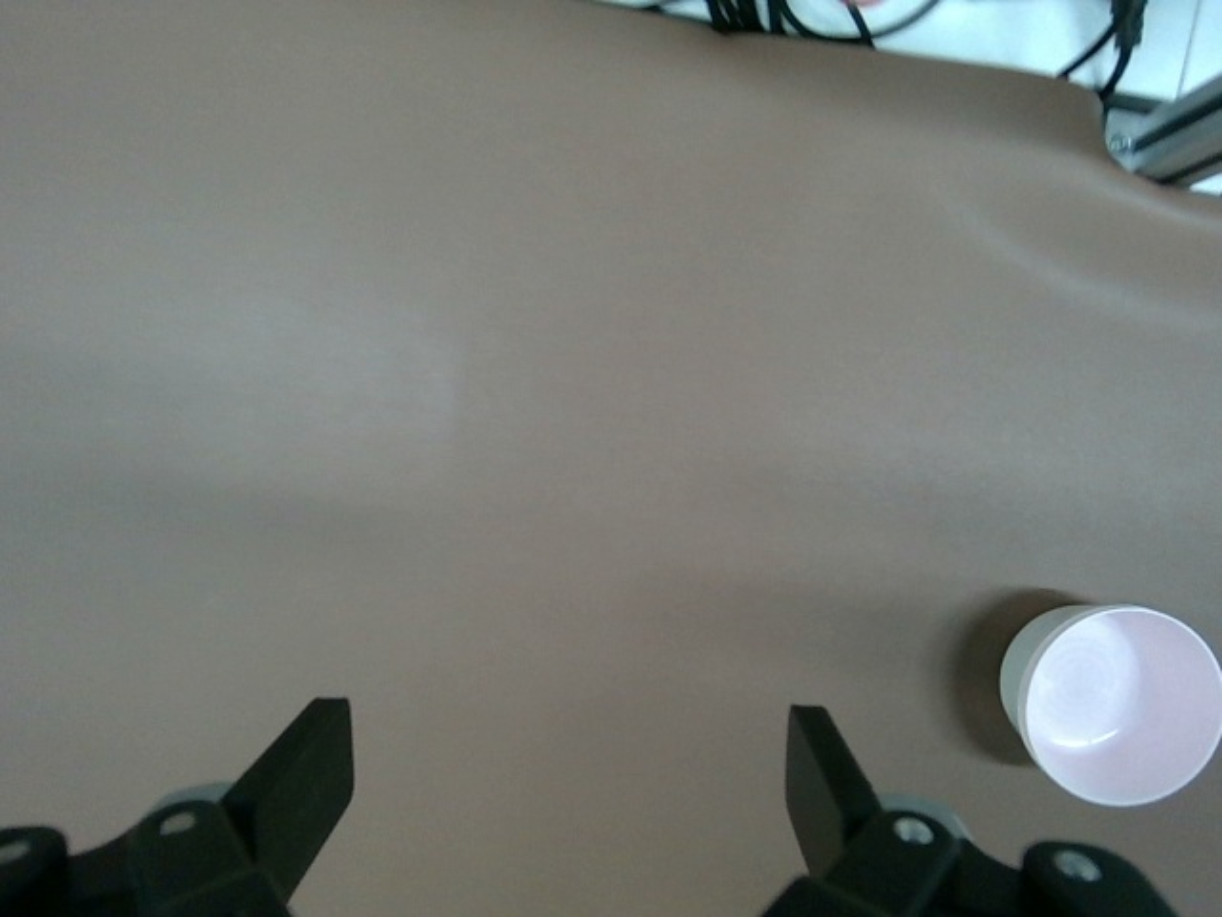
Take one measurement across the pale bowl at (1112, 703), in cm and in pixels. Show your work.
Physical span: about 11.8 cm
Edge pixels: (1111, 606), (1111, 807)
Span in the image = 807 - 606 = 201 px
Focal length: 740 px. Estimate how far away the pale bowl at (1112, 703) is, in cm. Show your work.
Distance = focal length * physical span / span in the image = 740 * 11.8 / 201 = 43.4 cm
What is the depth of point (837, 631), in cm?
48.1
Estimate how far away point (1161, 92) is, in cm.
46.3
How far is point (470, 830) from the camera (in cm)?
48.8
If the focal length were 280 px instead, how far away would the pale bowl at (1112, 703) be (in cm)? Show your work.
Distance = focal length * physical span / span in the image = 280 * 11.8 / 201 = 16.4 cm
